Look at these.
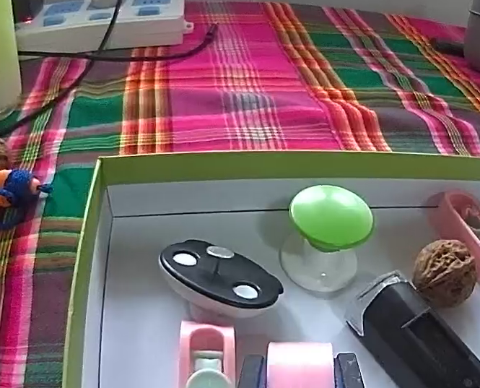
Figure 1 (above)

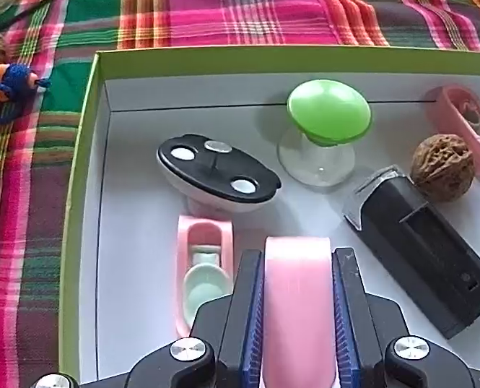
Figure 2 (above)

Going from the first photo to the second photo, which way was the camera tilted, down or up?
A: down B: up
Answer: A: down
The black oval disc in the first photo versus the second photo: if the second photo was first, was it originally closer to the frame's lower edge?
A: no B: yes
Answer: A: no
